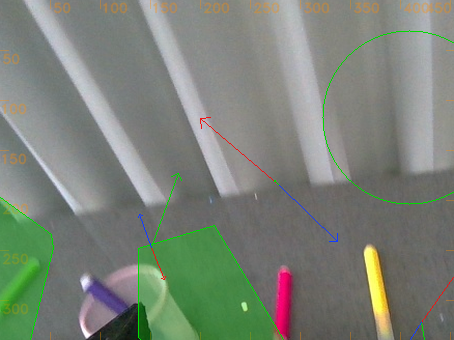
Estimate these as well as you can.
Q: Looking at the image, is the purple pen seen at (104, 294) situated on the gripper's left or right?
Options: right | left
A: left
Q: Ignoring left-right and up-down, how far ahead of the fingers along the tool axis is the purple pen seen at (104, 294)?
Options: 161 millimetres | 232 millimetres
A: 232 millimetres
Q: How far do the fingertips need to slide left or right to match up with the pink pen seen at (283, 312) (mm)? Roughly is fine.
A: Left by 2 millimetres.
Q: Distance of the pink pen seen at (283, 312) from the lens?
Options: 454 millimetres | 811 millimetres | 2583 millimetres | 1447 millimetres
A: 454 millimetres
